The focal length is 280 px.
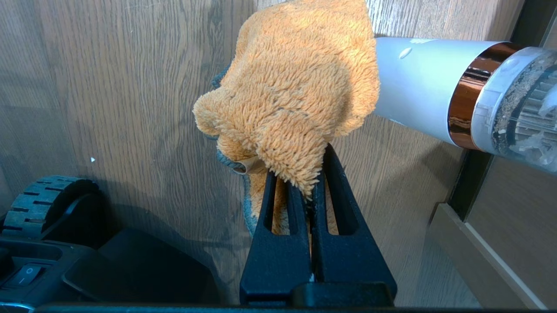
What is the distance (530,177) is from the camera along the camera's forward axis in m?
0.311

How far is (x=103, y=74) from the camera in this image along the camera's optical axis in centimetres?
39.5

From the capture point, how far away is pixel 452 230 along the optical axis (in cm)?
42.4

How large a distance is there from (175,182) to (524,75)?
1.467ft

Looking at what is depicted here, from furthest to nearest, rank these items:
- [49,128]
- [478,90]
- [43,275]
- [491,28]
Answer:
1. [49,128]
2. [491,28]
3. [43,275]
4. [478,90]

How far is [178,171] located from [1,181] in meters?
0.315

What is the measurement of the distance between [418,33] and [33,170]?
2.082ft

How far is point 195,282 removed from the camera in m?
0.442

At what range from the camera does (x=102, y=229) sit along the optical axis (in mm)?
467

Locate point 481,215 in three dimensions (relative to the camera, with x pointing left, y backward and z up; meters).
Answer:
(-0.287, -0.384, -0.084)

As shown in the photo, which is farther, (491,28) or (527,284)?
(491,28)

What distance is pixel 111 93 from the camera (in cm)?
40.6

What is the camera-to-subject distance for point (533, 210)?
306mm

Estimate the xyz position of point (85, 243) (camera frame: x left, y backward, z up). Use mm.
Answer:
(292, -418, -133)

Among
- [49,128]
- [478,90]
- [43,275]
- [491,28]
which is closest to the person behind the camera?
[478,90]

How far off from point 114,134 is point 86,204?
0.381 ft

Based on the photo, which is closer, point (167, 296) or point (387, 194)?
point (167, 296)

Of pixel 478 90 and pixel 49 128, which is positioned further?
pixel 49 128

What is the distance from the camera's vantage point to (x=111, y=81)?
15.72 inches

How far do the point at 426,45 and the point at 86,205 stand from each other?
48.8 cm

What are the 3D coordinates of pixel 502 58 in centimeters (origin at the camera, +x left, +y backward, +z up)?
(-13.5, -16.4, 5.8)

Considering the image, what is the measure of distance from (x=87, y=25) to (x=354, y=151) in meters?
0.416

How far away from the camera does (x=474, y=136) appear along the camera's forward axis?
0.179 meters
